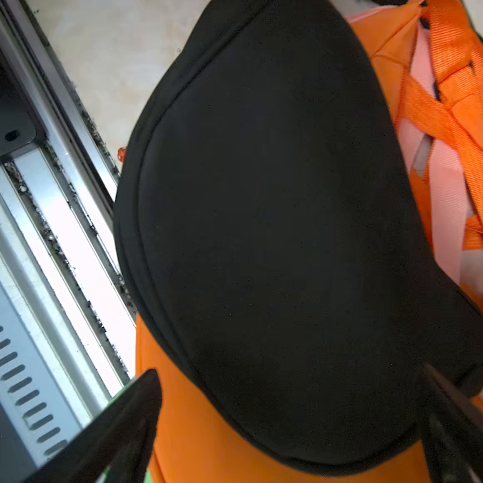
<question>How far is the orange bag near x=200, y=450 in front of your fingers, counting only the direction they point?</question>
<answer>1.3 cm</answer>
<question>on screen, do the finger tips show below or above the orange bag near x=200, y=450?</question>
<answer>Above</answer>
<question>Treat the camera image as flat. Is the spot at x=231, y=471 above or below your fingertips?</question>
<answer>Below</answer>
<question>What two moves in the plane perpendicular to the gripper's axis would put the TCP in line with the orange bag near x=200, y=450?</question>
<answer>Left 4.0 cm / down 6.1 cm</answer>
